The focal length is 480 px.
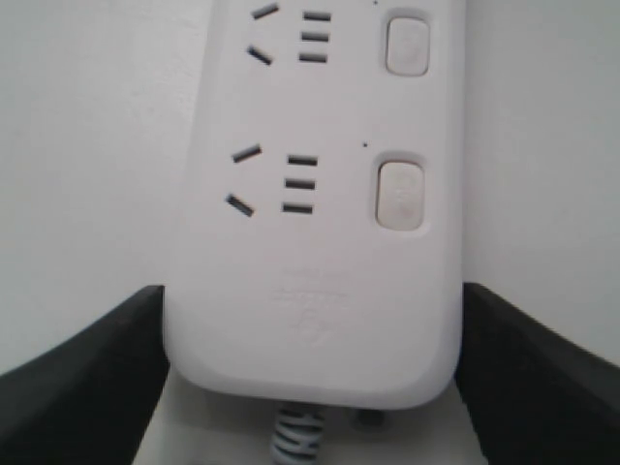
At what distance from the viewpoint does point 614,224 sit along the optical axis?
0.145 m

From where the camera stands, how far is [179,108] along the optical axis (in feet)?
0.507

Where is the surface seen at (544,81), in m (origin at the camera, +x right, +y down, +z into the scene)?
(0.077, -0.042, 0.158)

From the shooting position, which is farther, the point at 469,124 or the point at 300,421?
the point at 469,124

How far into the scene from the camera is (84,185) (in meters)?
0.148

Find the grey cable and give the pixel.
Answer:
[295,441]

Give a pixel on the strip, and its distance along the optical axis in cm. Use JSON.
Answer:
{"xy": [320, 243], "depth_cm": 11.3}

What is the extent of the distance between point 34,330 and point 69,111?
0.068m

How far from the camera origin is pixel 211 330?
0.108 meters

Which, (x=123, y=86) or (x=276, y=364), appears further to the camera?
(x=123, y=86)

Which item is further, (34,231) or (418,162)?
(34,231)

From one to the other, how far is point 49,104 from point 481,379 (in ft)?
0.486

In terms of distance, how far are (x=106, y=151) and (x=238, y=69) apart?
0.054 m

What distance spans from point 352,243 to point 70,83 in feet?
0.360

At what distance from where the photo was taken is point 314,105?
0.124 meters

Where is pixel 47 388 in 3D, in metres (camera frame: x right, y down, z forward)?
(-0.039, 0.027, 0.072)

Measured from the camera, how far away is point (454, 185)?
0.120m

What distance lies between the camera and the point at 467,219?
0.146m

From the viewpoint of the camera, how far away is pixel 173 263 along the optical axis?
11.3cm
